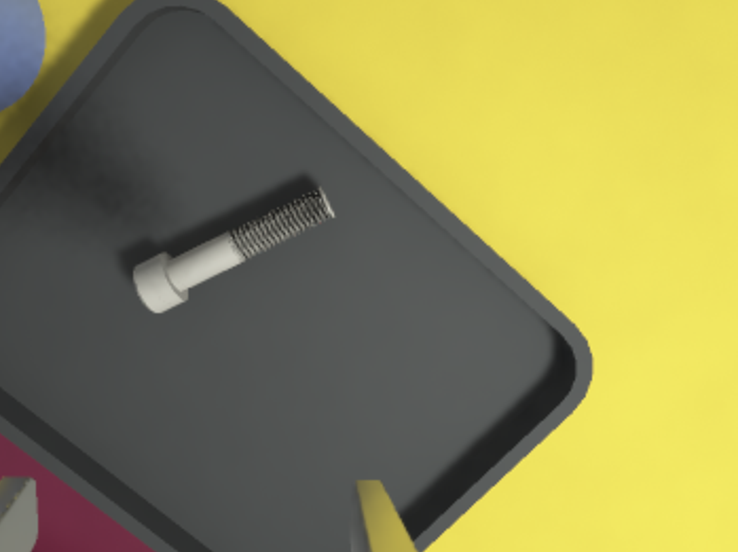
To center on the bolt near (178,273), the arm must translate left.
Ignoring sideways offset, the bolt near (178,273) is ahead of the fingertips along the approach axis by 99 mm.
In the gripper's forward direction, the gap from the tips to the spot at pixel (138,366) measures 114 mm.
